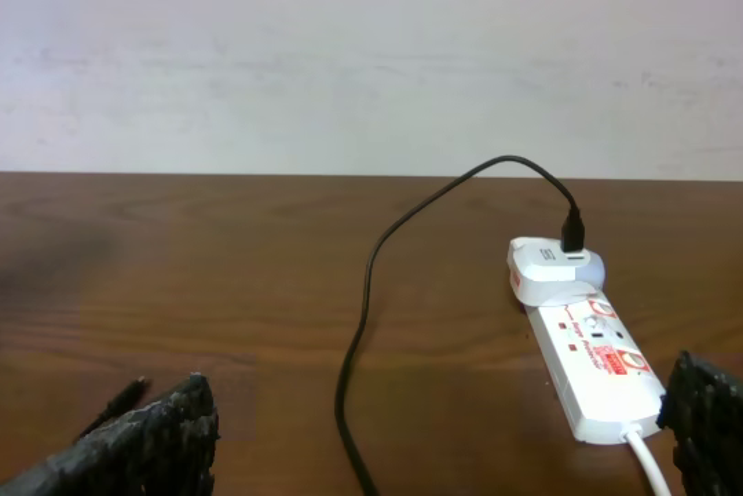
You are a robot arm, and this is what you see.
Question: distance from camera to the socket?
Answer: 29.8 cm.

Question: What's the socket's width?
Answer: 6.2 cm.

